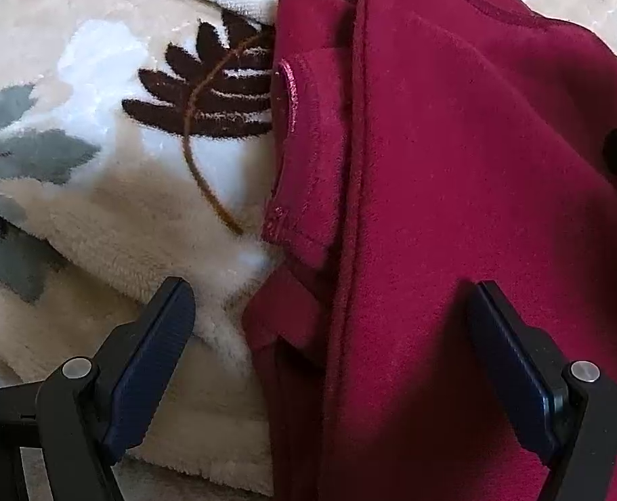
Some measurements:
The scene depth at point (187,24) is 15.4 cm.
Point (482,35) sits 13.0 cm from the camera.
A straight line from point (315,411) to point (97,200) would be 8.8 cm long.
By my estimate, point (129,339) is 8.4 cm from the camera.
